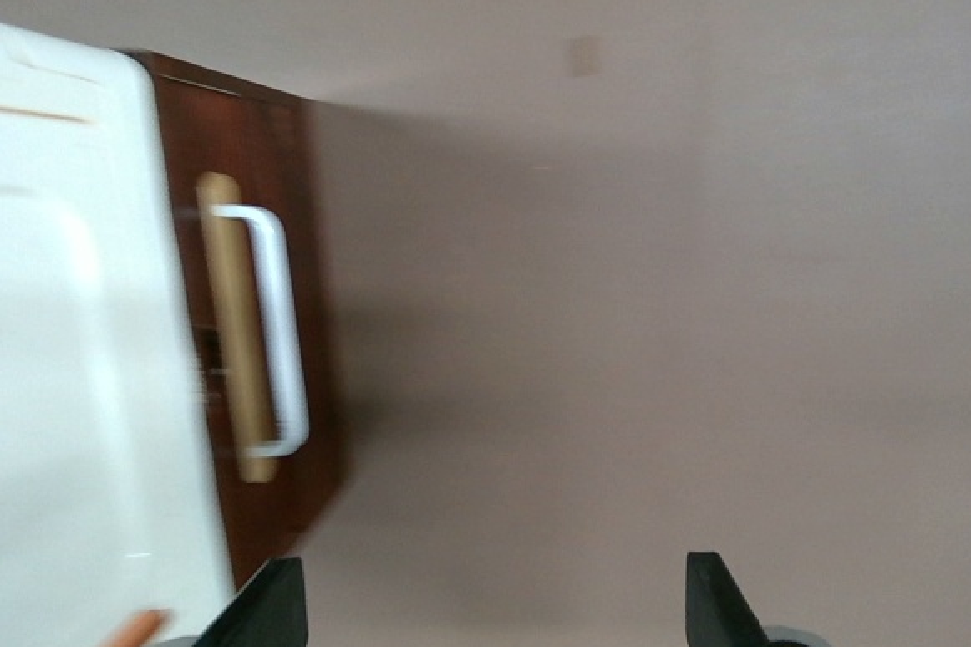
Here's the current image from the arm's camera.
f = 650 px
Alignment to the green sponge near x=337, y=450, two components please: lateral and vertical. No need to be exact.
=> can't see any green sponge
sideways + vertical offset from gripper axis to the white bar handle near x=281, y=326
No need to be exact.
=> left by 16 centimetres, up by 1 centimetre
